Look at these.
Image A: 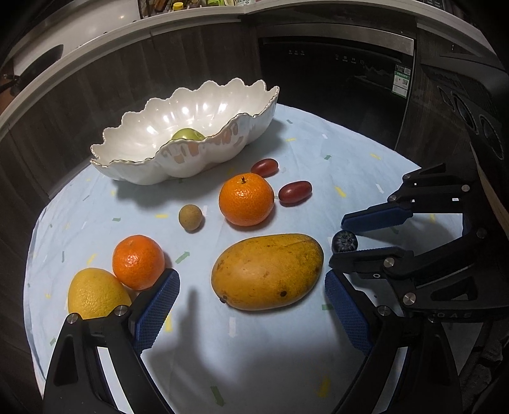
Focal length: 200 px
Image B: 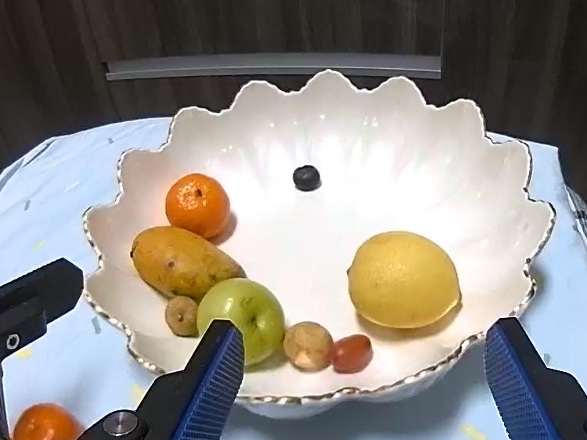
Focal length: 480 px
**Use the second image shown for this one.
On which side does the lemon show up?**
Right

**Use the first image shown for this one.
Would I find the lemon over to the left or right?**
Left

